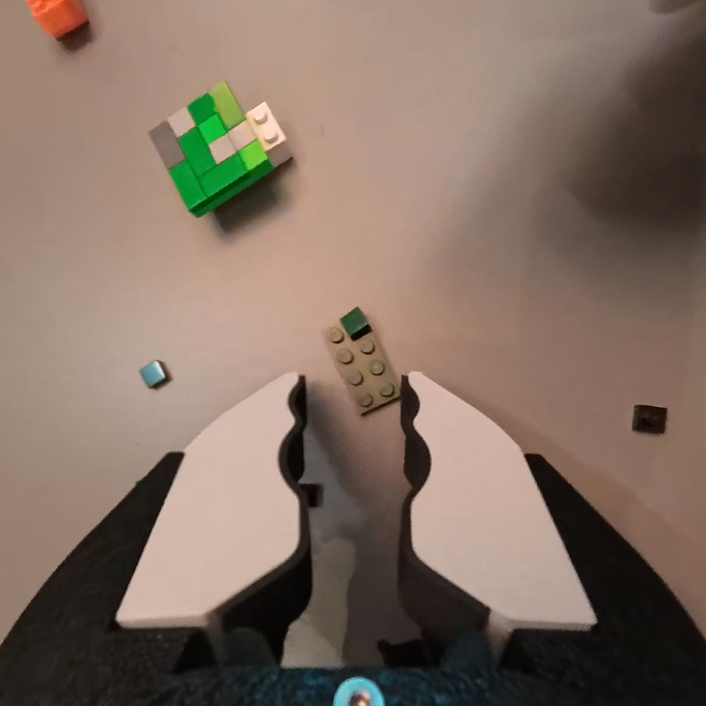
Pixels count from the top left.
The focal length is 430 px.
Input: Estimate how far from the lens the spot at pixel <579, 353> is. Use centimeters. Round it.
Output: 14 cm
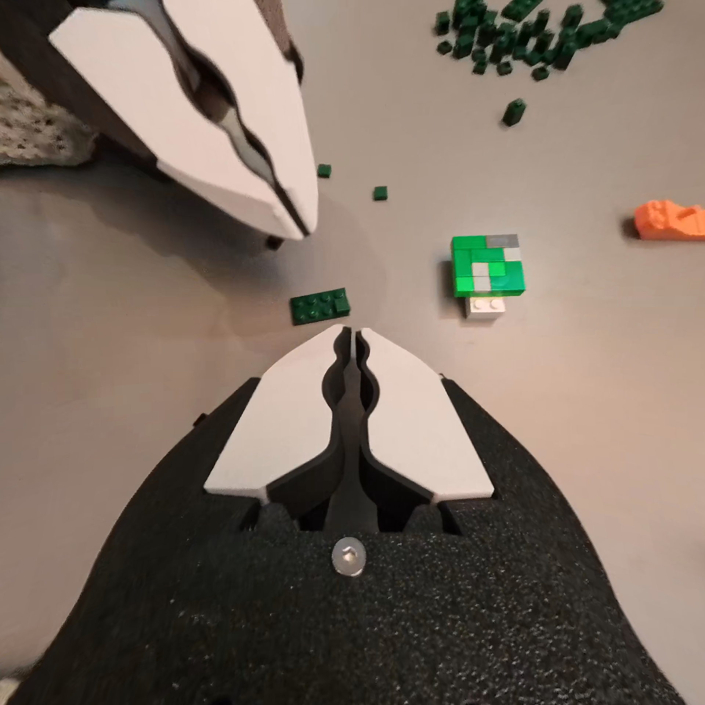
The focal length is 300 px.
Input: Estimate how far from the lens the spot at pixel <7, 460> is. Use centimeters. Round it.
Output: 16 cm
